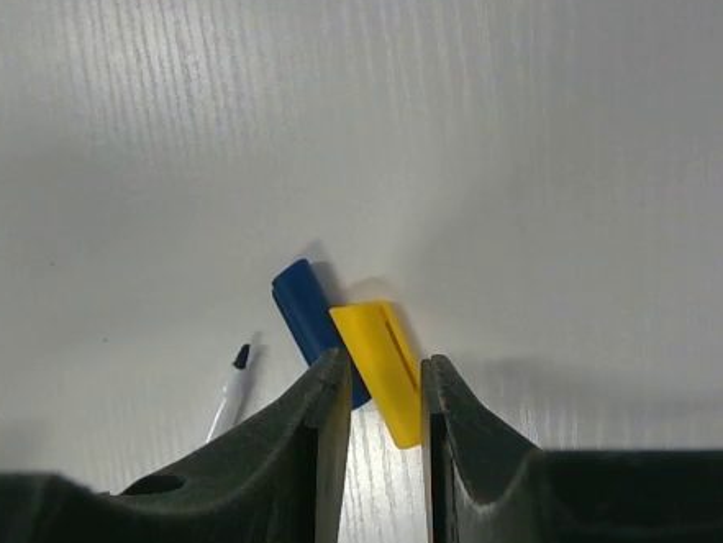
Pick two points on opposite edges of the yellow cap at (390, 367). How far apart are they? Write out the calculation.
Physical span ~ 1.3 cm
Edge pixels: (365, 380), (412, 358)
Apparent span = sqrt((412 - 365)**2 + (380 - 358)**2) = 52 px
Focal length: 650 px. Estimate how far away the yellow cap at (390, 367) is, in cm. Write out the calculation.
Distance = focal length * physical span / apparent span = 650 * 1.3 / 52 = 16.2 cm
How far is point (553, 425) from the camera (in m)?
0.170
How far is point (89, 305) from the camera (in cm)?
19.2
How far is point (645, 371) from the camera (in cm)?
16.2
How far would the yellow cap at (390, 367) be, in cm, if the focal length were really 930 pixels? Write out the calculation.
Distance = focal length * physical span / apparent span = 930 * 1.3 / 52 = 23.2 cm
